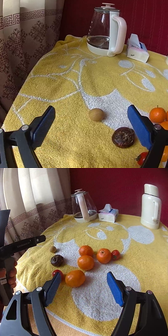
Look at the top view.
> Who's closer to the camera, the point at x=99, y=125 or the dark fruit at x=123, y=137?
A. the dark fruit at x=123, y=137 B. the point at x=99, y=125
A. the dark fruit at x=123, y=137
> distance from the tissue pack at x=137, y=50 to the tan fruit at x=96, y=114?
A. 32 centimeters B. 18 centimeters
A. 32 centimeters
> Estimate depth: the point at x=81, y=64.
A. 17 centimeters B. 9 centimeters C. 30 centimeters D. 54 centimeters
C. 30 centimeters
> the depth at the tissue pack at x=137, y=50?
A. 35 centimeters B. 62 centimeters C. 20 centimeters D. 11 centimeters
A. 35 centimeters
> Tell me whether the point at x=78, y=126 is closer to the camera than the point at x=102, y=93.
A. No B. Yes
B. Yes
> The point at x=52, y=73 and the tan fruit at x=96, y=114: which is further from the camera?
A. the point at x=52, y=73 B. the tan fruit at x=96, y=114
A. the point at x=52, y=73
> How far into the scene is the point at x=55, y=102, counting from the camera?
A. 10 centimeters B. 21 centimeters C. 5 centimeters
B. 21 centimeters
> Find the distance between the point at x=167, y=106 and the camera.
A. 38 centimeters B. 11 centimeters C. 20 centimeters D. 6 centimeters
C. 20 centimeters
